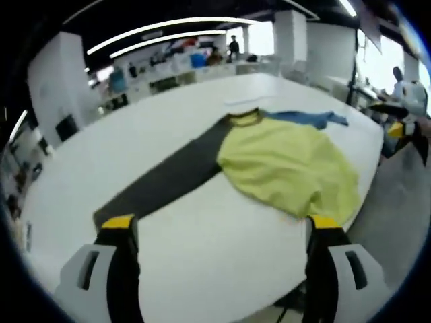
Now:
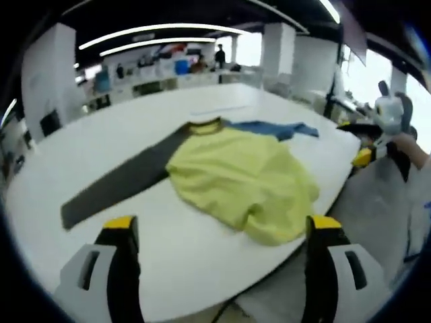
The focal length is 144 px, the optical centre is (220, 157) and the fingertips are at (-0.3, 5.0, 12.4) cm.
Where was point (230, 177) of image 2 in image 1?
[290, 168]
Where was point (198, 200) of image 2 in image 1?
[259, 192]
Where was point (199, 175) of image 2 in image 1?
[256, 167]
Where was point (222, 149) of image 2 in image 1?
[267, 140]
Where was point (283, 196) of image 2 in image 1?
[331, 183]
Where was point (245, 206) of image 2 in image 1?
[308, 195]
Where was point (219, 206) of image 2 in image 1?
[282, 196]
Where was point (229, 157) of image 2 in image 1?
[280, 147]
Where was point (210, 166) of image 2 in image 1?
[266, 157]
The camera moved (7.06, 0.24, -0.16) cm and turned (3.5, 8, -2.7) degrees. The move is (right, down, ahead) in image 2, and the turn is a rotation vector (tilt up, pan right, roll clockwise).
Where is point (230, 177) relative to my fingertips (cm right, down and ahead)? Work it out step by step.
Match in image 1: (290, 168)
Lens distortion: too large to triangulate
Depth by eye ≈ 25.4 cm
Right of the camera ≈ 1.8 cm
Down from the camera ≈ 3.7 cm
Offset = (right, down, depth) - fingertips = (1.8, 3.7, 25.4) - (-0.3, 5.0, 12.4) = (2.1, -1.3, 13.0) cm
If I closed now, would that point be between the fingertips? no
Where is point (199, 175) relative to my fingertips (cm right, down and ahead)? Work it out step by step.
Match in image 1: (256, 167)
Lens distortion: small
With the camera's turn undone = (256, 167) rotated by (-3.5, -8, 2.7) degrees = (235, 177)
Parallax in x = 235 - 199 = 36 px
Pixels from centre = 235 - 220 = 15 px
Depth = (focal length × move right - pixels from centre × move ahead) / parallax = (144 × 7.06 - 15 × (-0.16)) / 36 = (1016.64 - (-2.4)) / 36 = 1019.04 / 36 = 28.3 cm
Right of the camera ≈ -4.3 cm
Down from the camera ≈ 3.7 cm
Offset = (right, down, depth) - fingertips = (-4.3, 3.7, 28.3) - (-0.3, 5.0, 12.4) = (-4.0, -1.3, 15.9) cm
If I closed now, would that point be between the fingertips? no
